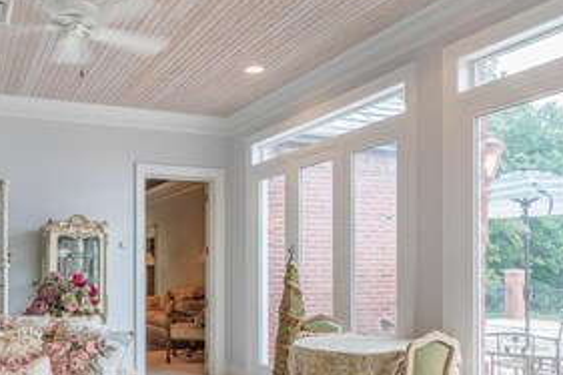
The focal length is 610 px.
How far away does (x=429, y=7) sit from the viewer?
13.8ft

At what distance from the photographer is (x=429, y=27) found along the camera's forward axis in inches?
171

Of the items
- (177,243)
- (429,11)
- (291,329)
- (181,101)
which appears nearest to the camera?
(429,11)

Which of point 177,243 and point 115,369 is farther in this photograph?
point 177,243

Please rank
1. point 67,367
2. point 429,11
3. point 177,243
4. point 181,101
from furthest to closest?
point 177,243, point 181,101, point 429,11, point 67,367

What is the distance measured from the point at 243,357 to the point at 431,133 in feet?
11.1

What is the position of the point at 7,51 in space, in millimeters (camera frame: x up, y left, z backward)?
(1033, 2096, -4486)

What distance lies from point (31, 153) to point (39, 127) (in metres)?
0.28

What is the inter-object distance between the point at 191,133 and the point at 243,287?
5.94 feet

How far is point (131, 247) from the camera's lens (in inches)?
247

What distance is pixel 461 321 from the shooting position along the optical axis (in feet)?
13.1

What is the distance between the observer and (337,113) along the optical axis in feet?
17.5

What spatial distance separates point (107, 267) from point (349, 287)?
250 cm

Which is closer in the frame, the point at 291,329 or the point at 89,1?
the point at 89,1

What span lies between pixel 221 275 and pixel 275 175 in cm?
143

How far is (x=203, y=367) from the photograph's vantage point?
291 inches

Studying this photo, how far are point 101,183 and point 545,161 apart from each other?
13.6 feet

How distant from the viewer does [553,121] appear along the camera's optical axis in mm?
3681

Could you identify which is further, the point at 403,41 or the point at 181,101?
the point at 181,101

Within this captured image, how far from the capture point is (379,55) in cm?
480

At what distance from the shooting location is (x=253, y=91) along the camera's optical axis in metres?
5.94

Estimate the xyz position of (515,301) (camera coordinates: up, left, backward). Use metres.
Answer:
(-0.70, -1.35, -3.80)

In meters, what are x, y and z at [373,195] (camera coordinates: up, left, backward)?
(-0.09, -0.69, -4.99)
